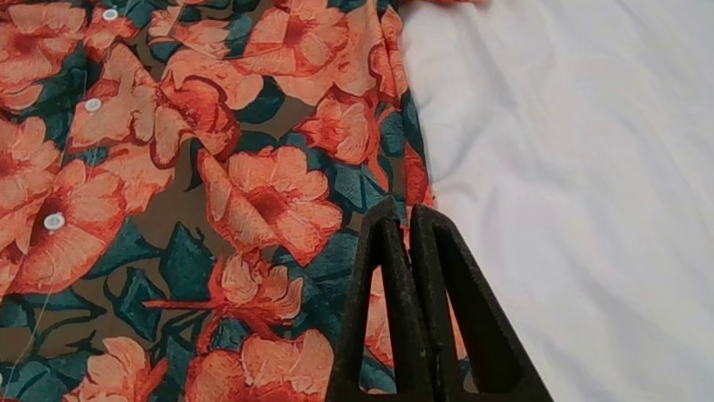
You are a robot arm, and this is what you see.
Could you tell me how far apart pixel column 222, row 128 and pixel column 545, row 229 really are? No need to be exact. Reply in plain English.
224 mm or so.
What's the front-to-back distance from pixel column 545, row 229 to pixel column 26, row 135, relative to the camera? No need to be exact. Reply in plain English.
80 mm more distance.
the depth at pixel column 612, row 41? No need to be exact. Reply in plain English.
426 mm from the camera.
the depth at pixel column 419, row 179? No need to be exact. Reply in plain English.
354 mm or so.
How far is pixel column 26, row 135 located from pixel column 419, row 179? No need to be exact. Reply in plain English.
The distance is about 286 mm.
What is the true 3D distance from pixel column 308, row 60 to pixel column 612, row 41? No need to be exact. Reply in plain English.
About 229 mm.
